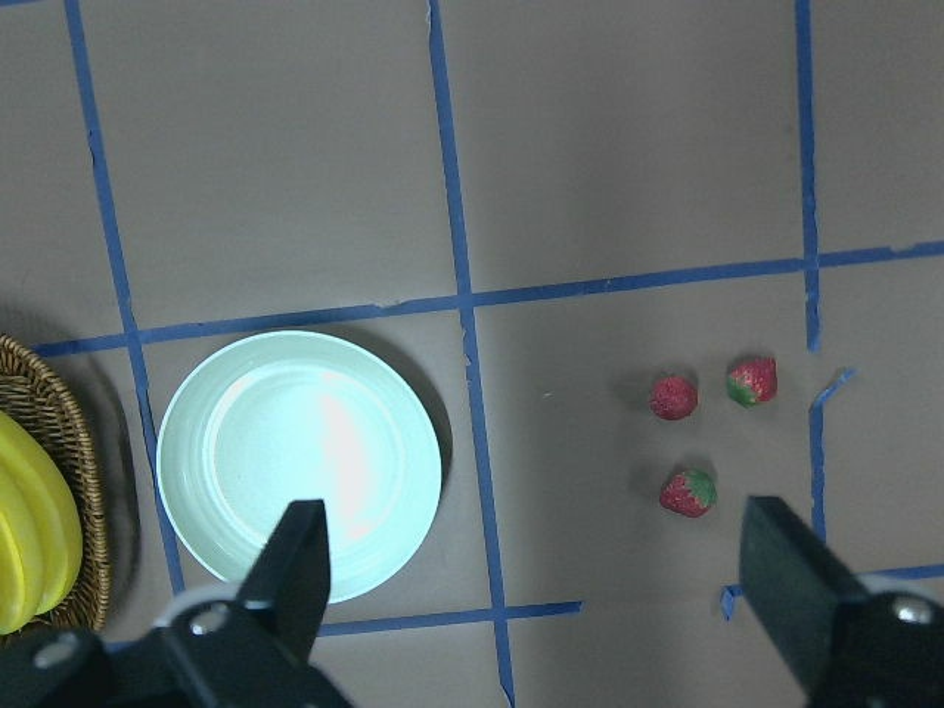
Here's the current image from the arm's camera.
> If one arm comes in from the left edge of the photo and another from the right, which arm is farther from the bumpy strawberry at pixel (689, 494), left or right?
left
> If the plate at pixel (289, 416) were nudged toward the picture's centre line, which way would it travel, right or left?
right
